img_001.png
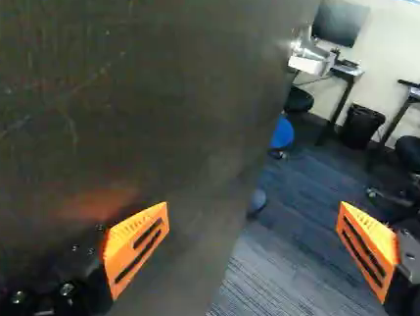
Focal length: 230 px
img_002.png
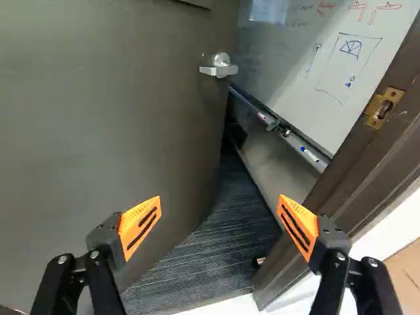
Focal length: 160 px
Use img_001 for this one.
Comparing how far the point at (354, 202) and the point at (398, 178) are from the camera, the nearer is the point at (354, 202).
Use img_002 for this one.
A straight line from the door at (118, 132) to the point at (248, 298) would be 1.02 m long.
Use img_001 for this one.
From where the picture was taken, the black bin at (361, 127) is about 2.24 m away.
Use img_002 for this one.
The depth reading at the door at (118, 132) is 0.43 m.
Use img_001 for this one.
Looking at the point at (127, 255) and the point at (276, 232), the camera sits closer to the point at (127, 255).
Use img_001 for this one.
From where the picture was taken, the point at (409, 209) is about 1.53 m away.
